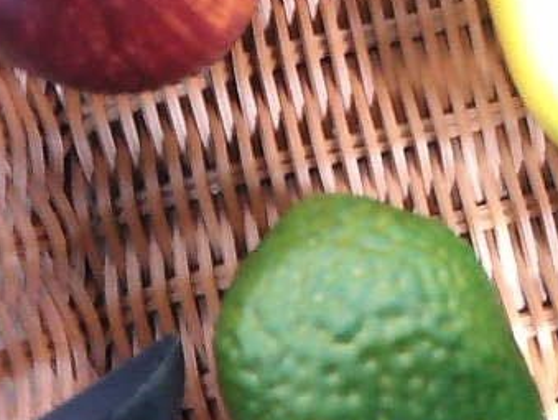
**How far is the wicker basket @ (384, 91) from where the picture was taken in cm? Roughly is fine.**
about 17cm

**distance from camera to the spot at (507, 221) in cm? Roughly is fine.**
about 16cm

